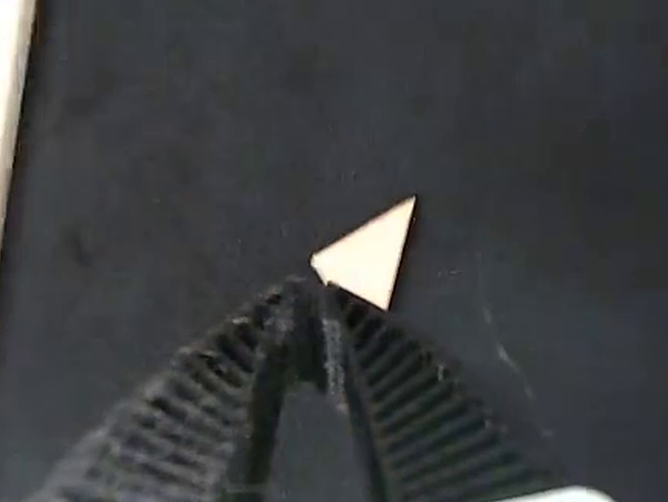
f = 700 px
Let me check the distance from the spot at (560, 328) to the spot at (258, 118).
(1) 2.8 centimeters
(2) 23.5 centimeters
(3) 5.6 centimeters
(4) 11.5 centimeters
4
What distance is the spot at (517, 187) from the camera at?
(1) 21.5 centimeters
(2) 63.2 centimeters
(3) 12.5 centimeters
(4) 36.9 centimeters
1
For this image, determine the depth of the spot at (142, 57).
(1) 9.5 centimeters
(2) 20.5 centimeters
2
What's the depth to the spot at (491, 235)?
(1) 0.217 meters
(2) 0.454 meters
1
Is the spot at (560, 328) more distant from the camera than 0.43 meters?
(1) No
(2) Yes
1
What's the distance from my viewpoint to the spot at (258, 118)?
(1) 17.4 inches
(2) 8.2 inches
2
